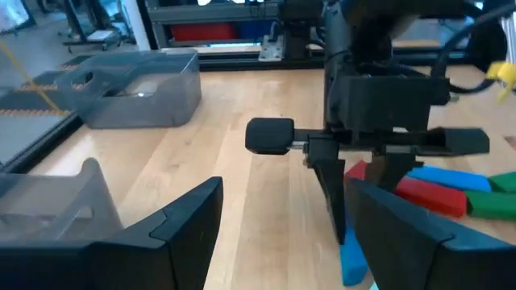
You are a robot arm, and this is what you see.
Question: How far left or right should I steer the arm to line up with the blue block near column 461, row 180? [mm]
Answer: Right 202 mm.

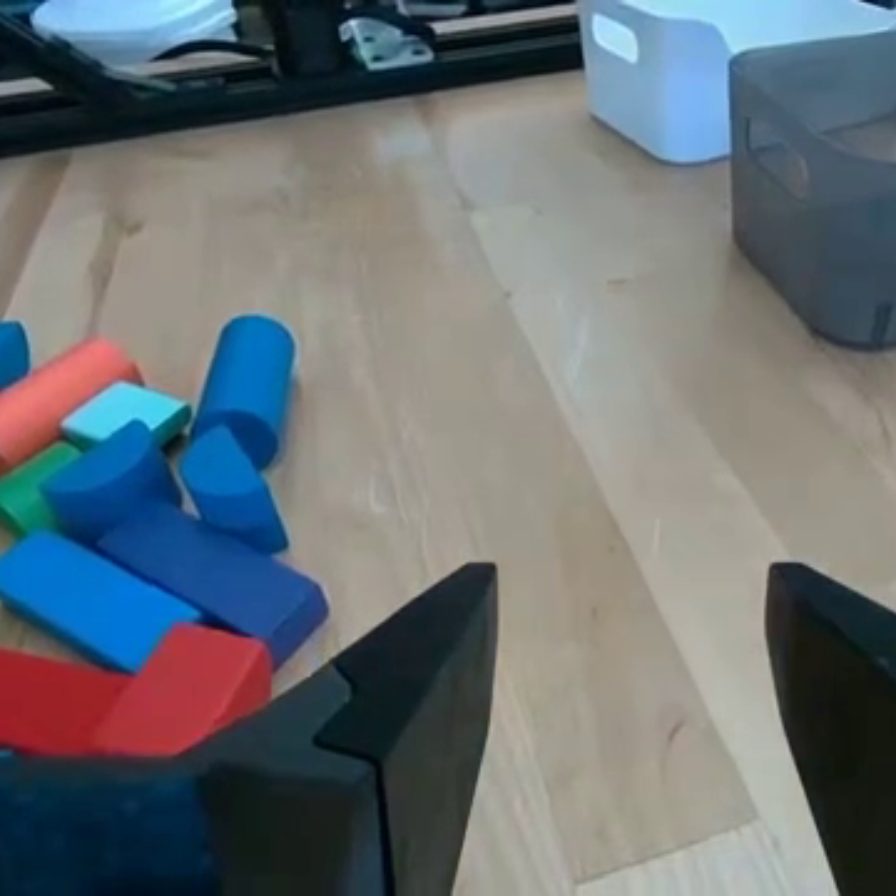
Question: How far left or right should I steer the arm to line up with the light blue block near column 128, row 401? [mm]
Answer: Left 174 mm.

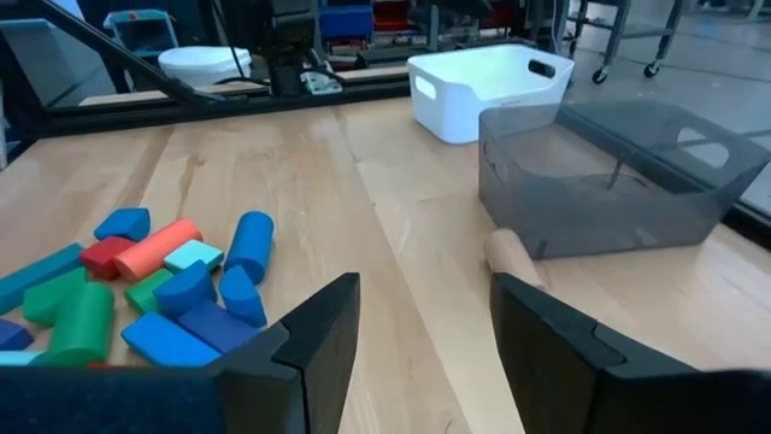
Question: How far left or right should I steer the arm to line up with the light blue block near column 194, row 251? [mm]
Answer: Left 168 mm.

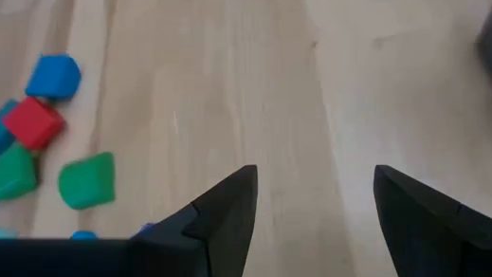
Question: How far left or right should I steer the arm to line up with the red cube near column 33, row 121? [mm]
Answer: Left 216 mm.

